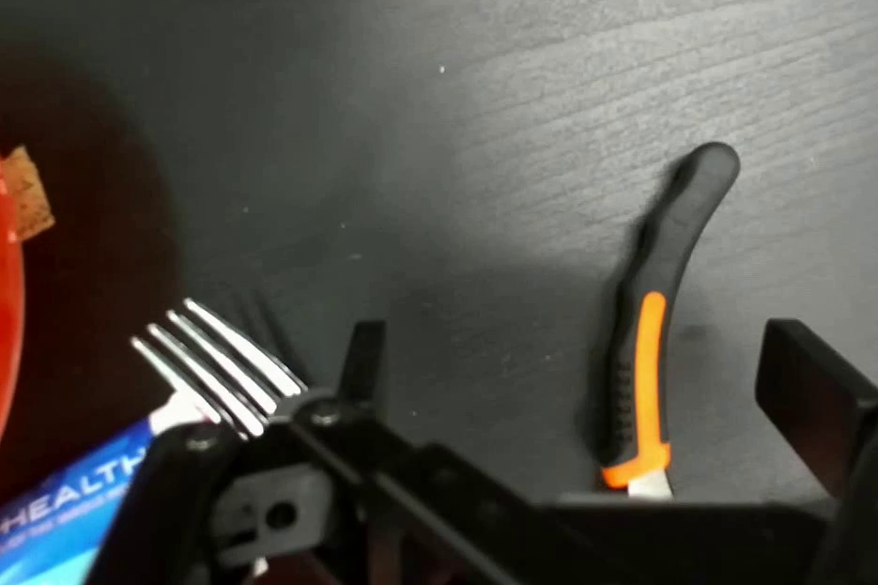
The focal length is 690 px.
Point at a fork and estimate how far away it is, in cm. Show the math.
Pixel: (216, 367)
Edge pixels: (188, 398), (245, 333)
Span in the image = sqrt((245 - 188)**2 + (398 - 333)**2) = 86 px
True span ~ 2.2 cm
Distance from the camera = focal length * true span / span in the image = 690 * 2.2 / 86 = 17.7 cm
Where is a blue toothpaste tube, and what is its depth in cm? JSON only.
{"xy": [16, 560], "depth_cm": 16.8}
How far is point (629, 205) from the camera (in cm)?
18.6
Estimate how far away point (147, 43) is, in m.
0.191
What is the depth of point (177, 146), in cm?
19.1
